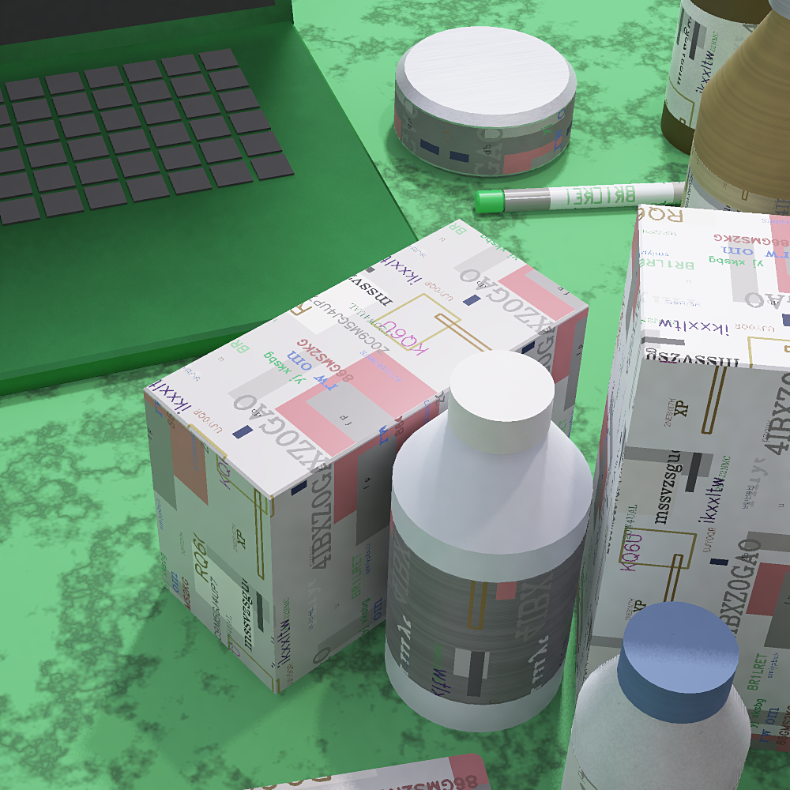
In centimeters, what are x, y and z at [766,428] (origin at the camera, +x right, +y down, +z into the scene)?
(9.8, 0.9, 42.5)

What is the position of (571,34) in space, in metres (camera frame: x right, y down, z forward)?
(0.093, -0.189, 0.846)

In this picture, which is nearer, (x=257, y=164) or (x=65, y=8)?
(x=257, y=164)

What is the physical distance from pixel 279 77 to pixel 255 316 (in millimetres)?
179

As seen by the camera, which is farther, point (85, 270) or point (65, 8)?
point (65, 8)

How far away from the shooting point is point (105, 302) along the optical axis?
2.156 feet

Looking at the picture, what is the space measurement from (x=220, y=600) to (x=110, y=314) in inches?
6.57

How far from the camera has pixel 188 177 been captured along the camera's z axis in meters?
0.720

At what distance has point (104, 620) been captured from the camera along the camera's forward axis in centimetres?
55.2

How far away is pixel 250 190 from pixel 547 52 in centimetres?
16.2

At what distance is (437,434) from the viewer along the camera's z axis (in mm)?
473

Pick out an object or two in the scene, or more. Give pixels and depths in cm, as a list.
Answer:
- bottle (662, 709): 41.4 cm
- can (484, 102): 73.2 cm

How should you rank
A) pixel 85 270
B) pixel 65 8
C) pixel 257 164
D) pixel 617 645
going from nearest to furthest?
pixel 617 645
pixel 85 270
pixel 257 164
pixel 65 8

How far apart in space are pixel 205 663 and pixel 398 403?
0.117 metres

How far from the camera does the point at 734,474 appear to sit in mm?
438

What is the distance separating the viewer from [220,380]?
503mm

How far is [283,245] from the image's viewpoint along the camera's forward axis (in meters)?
0.688

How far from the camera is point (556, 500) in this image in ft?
1.535
